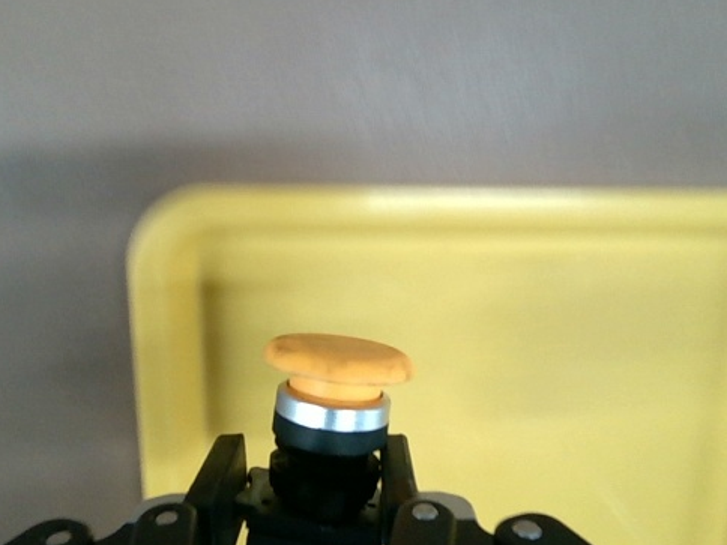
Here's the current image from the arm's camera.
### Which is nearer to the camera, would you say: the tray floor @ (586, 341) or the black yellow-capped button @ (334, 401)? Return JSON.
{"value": "black yellow-capped button"}

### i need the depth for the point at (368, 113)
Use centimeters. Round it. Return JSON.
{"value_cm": 26}

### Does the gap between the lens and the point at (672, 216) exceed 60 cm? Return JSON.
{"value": false}

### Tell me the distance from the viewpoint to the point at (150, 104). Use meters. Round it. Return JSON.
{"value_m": 0.25}

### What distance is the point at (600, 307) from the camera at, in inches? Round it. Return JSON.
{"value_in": 11}

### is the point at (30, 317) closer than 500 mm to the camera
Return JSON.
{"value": true}

